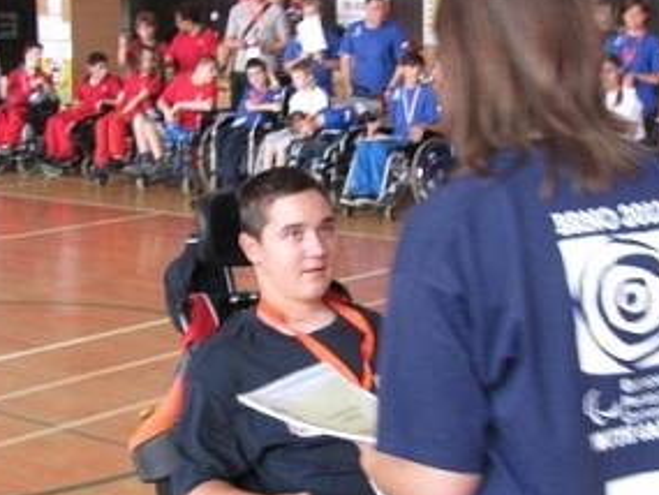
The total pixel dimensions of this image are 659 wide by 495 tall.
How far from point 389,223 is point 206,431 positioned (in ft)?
28.3

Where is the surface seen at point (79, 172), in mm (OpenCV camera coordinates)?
(-2436, -725, 14370)

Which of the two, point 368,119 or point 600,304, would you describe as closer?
point 600,304

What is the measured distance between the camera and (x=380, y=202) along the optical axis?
11371 mm

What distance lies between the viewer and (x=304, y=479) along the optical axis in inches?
100

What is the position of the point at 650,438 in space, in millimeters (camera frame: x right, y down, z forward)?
(335, 198, 1492)

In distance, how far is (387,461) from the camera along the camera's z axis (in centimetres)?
149

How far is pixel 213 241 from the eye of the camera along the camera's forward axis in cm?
282

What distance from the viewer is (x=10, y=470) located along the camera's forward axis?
5.05m

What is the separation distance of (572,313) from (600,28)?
293 millimetres

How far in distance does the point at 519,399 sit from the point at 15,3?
17.6 meters

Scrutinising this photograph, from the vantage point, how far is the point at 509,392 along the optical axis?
1447 millimetres

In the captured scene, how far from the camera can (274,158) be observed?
470 inches

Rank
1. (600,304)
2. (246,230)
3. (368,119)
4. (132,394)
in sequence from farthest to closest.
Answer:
(368,119), (132,394), (246,230), (600,304)

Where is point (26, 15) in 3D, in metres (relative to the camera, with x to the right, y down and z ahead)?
(-3.71, -2.83, 18.19)

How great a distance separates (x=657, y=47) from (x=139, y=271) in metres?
5.27

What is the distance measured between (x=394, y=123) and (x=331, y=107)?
23.8 inches

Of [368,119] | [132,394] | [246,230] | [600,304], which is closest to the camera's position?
[600,304]

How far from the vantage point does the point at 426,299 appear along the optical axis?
1.43 m

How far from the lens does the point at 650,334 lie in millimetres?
1483

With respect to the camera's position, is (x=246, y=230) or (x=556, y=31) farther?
(x=246, y=230)

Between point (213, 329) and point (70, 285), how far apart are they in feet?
19.1
